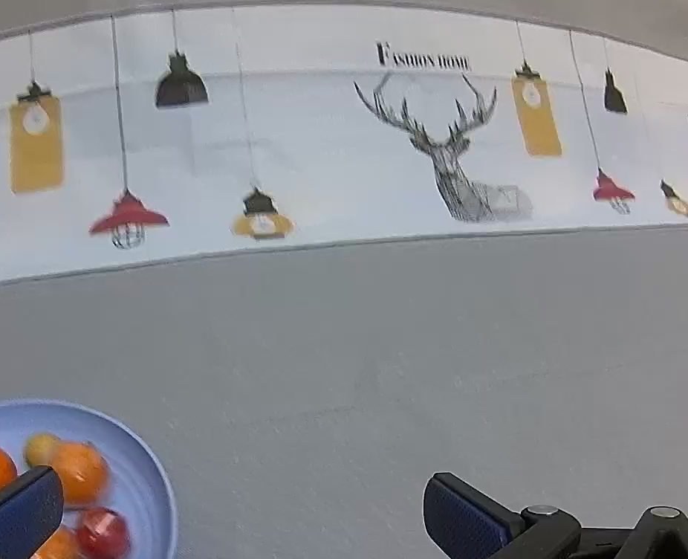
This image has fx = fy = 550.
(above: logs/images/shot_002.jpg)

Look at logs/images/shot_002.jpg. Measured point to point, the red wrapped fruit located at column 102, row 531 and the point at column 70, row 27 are 54.0 cm apart.
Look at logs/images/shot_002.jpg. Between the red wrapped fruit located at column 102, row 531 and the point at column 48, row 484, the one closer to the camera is the point at column 48, row 484.
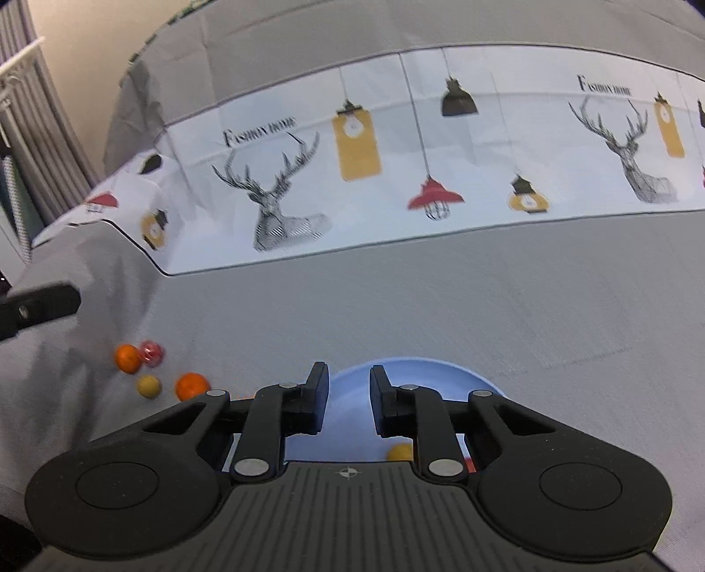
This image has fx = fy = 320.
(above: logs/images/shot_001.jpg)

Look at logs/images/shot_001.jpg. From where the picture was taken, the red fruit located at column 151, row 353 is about 34.9 cm away.
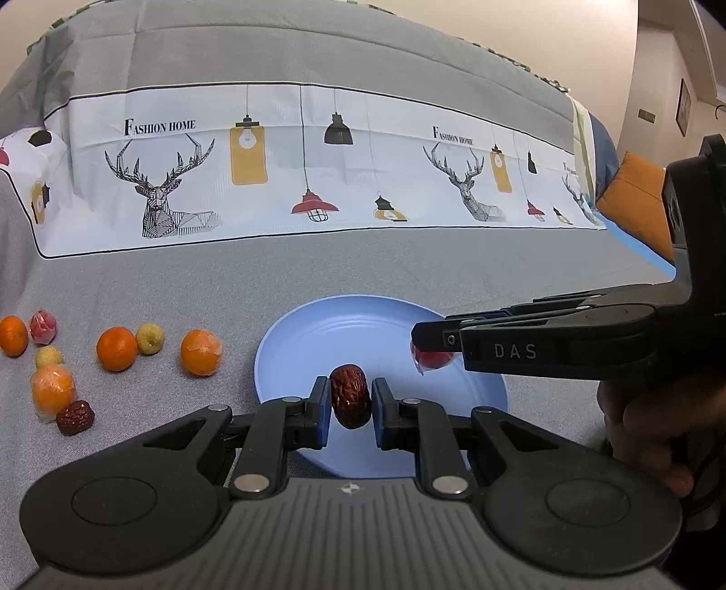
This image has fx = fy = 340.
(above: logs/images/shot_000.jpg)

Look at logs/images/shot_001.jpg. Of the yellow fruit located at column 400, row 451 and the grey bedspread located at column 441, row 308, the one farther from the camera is the grey bedspread.
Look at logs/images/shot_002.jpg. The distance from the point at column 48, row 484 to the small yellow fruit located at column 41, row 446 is 21.0 cm.
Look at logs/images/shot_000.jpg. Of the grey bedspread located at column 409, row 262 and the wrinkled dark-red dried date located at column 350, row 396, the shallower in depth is the wrinkled dark-red dried date.
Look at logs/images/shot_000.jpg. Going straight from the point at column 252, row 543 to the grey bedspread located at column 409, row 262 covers 43.6 cm.
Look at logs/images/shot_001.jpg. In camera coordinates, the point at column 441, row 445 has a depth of 6.7 cm.
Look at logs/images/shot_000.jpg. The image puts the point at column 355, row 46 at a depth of 54.2 cm.
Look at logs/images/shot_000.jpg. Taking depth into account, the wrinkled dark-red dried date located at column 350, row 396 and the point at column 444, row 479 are 8.0 cm apart.
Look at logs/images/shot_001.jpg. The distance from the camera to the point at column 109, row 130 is 54.8 cm.
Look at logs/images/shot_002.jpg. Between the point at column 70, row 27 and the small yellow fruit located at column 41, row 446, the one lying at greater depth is the point at column 70, row 27.
